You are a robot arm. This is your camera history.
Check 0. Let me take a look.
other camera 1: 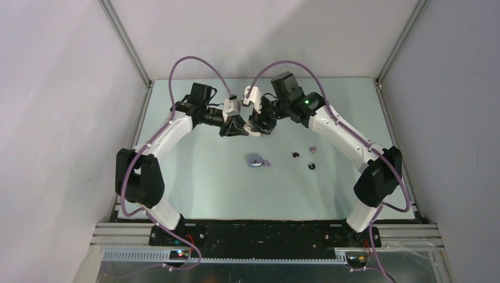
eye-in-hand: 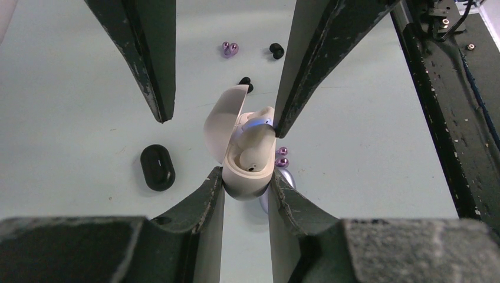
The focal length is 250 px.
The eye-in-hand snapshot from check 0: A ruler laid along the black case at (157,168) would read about 6.5 cm.
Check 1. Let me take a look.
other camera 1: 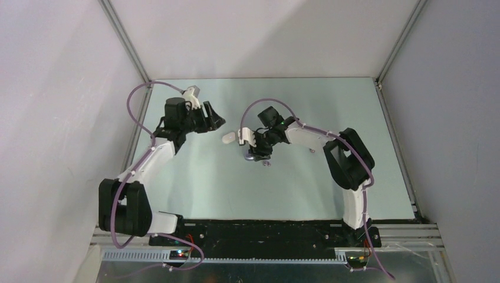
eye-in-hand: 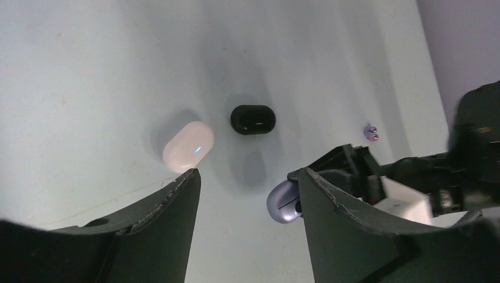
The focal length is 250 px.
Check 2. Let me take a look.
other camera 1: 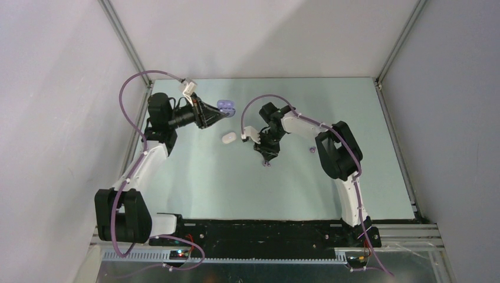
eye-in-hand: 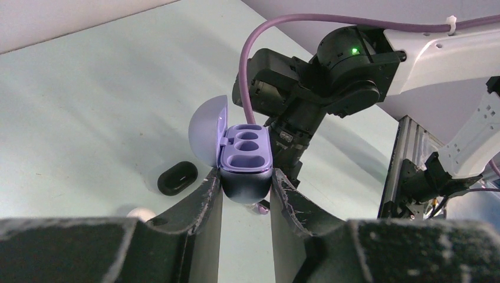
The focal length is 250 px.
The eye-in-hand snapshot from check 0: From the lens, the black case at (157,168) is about 33.6 cm away.
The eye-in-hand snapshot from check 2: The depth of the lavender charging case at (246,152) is 13.1 cm.
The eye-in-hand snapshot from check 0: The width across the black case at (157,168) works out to 4.0 cm.
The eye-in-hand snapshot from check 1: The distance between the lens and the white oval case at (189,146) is 28.0 cm.
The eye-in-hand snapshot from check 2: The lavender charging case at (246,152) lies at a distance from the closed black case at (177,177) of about 28.1 cm.
